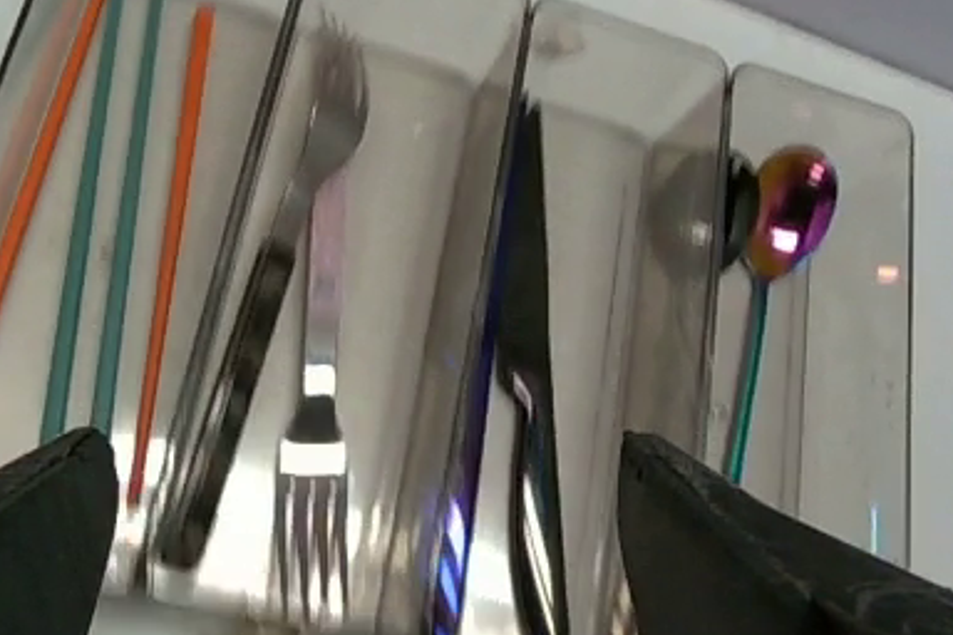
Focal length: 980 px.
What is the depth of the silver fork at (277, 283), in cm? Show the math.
True size ≈ 20.9 cm
Edge pixels: (187, 568), (354, 40)
Size in pixels = √((354 - 187)² + (568 - 40)²) = 554 px
Depth = focal length · true size / size in pixels = 980 · 20.9 / 554 = 37.0 cm
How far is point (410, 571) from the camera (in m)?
0.34
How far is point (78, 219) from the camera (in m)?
0.34
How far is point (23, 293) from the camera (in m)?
0.33
